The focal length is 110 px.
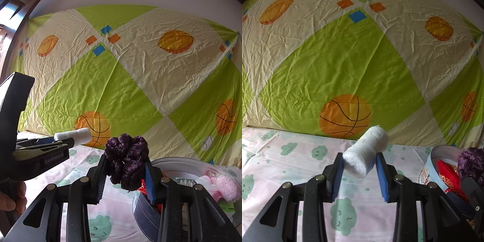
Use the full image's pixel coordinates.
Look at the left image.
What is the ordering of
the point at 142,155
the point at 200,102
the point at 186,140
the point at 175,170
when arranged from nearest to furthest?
the point at 142,155 → the point at 175,170 → the point at 200,102 → the point at 186,140

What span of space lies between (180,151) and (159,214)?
344 millimetres

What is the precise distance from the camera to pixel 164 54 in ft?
1.07

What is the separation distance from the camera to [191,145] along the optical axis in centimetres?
38.0

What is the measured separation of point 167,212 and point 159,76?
1.217 ft

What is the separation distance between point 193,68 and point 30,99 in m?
0.71

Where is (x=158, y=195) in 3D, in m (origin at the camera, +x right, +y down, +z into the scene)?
(0.024, 0.048, 0.060)

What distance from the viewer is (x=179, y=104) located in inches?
13.77

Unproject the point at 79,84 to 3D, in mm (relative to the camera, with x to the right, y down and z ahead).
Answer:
(-149, -132, 379)

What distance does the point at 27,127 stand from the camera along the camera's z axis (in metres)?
0.47

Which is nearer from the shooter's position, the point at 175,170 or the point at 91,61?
the point at 175,170

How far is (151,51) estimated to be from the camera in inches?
12.98

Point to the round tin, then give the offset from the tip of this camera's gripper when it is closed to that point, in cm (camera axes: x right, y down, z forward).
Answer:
[193,164], offset (21.6, 8.3, 15.2)

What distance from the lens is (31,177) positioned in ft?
0.22

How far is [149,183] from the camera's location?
3.00 inches

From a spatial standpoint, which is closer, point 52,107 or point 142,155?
point 142,155

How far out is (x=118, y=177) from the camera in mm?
99

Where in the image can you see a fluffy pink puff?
(228,187)

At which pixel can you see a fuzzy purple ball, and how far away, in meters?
(127, 161), 0.102 meters

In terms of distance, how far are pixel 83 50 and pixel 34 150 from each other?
407mm
